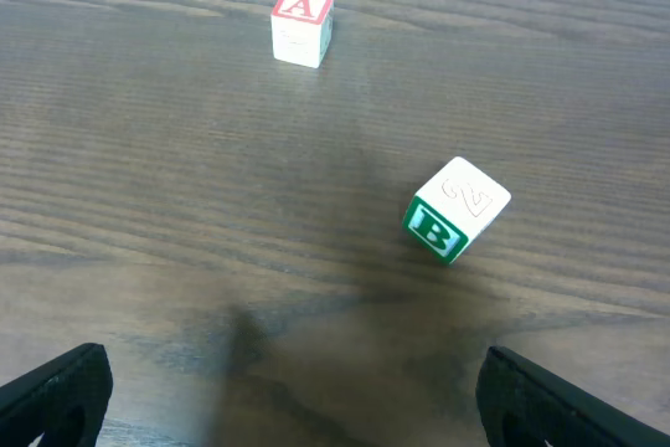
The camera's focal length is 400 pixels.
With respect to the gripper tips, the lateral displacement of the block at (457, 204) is 0.071 m to the right.
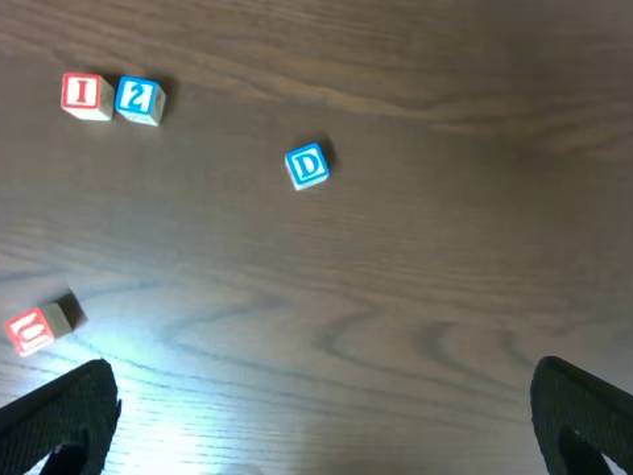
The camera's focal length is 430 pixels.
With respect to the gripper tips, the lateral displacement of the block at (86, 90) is 0.193 m to the left.
